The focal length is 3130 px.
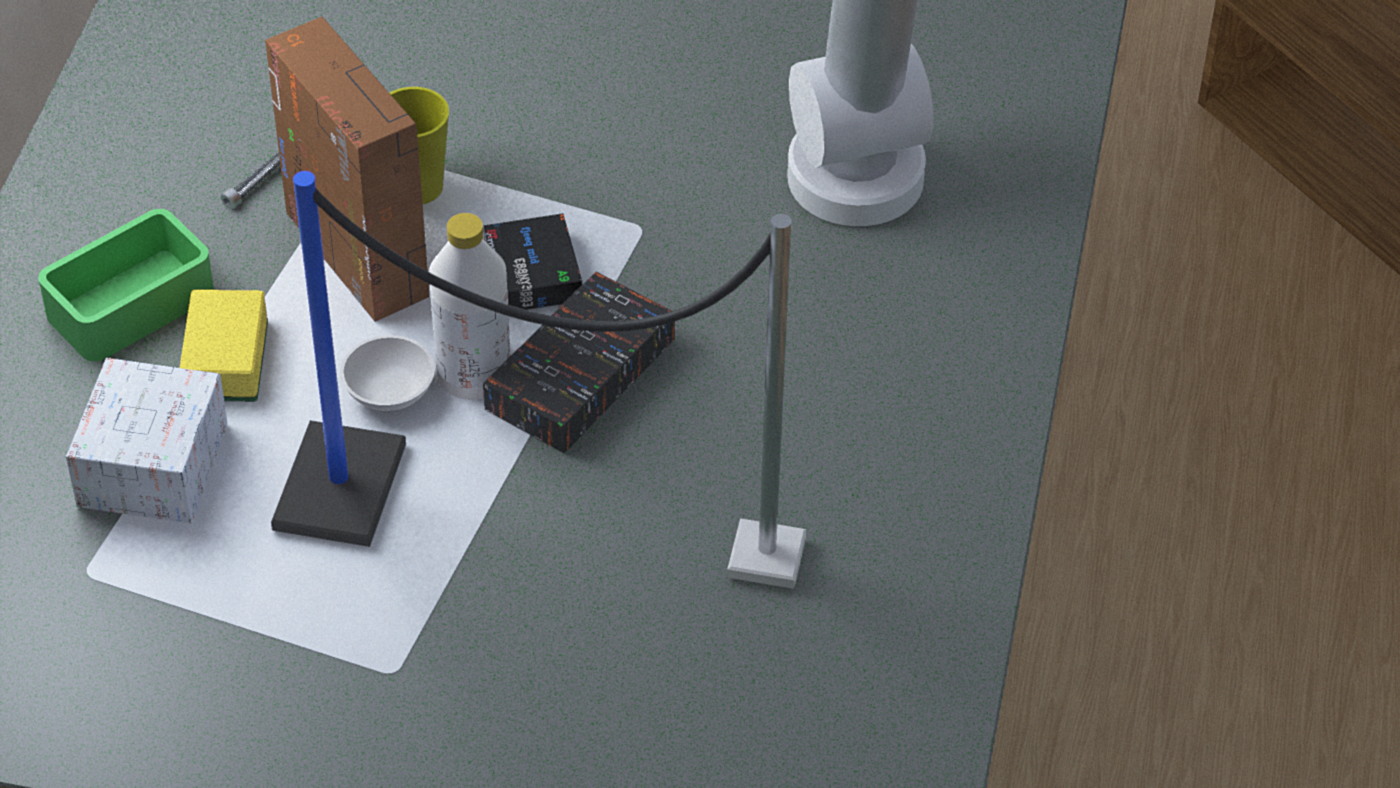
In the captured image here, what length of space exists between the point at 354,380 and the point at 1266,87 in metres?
1.882

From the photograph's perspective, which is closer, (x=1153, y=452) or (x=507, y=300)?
(x=507, y=300)

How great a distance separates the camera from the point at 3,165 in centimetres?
331.2

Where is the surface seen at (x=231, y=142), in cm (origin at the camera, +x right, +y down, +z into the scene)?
(-44.0, -23.6, 294.7)

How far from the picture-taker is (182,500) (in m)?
2.615

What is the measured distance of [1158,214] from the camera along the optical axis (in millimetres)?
4086

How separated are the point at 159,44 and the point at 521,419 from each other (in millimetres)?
617

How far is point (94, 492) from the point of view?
262.8 centimetres

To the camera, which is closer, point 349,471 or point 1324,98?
point 349,471

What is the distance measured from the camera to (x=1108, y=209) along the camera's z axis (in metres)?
4.091

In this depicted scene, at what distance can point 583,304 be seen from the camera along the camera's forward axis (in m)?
2.761

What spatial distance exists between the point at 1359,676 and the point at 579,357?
1275 mm

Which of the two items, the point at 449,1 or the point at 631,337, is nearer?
the point at 631,337

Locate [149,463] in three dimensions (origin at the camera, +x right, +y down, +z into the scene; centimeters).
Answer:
(-45.6, 5.8, 259.4)

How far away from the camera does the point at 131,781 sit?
2.464 meters

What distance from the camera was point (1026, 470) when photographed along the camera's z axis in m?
2.688

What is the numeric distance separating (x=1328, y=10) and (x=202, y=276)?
1.828m
